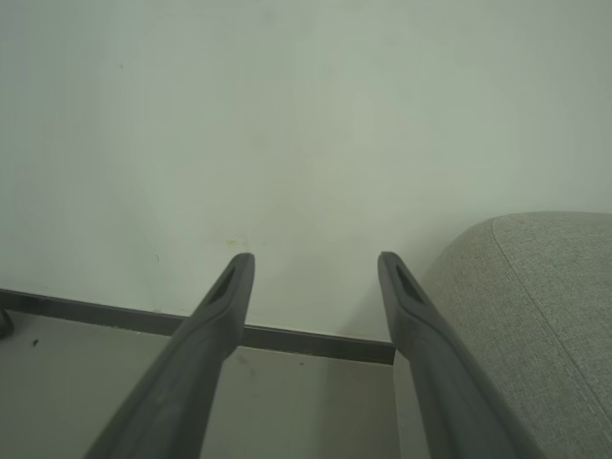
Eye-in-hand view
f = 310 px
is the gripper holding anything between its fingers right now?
no, there's nothing between the fingers.
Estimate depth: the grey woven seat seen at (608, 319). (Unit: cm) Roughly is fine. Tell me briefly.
Looks like 15 centimeters.
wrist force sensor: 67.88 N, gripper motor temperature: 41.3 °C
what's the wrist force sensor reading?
67.88 N
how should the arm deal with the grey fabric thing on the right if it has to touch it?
press on it gently and slowly, so the fingers don't snag or scuff the fabric.
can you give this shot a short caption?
open gripper facing a bare wall
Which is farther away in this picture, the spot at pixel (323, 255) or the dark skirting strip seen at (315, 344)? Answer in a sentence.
The dark skirting strip seen at (315, 344) is deeper.
